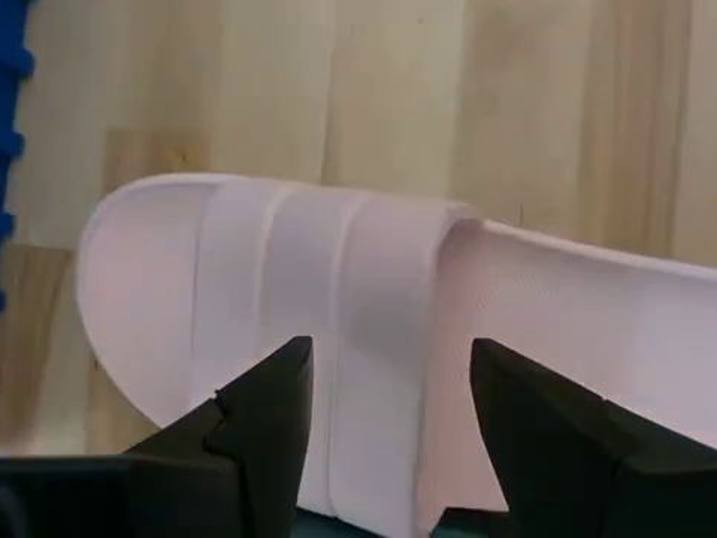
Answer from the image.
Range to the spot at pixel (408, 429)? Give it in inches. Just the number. 5.4
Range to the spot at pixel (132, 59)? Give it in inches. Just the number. 7.4
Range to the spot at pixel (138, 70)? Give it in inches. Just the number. 7.4
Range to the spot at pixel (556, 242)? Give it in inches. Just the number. 6.5
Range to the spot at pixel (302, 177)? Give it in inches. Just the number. 7.3
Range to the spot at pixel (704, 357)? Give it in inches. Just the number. 6.4
